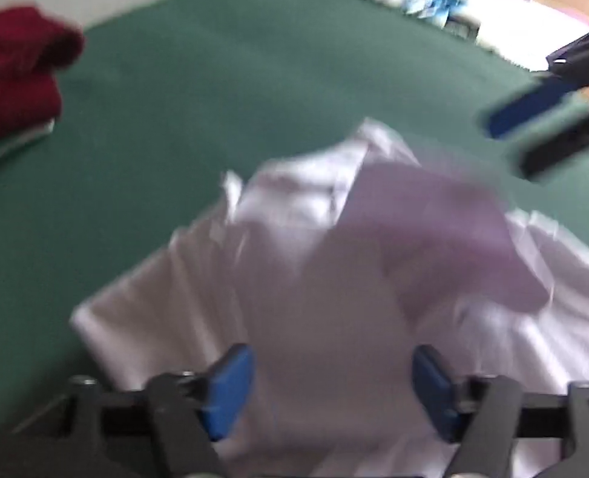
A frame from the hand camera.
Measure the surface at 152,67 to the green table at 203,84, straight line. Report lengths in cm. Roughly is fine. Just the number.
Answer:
7
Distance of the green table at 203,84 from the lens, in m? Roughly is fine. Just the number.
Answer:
0.41
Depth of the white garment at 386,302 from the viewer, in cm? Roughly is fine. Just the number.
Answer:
16
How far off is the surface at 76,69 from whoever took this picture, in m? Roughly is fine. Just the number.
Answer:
0.44
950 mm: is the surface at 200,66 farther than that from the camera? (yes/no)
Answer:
No.
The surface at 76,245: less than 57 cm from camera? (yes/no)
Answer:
Yes.
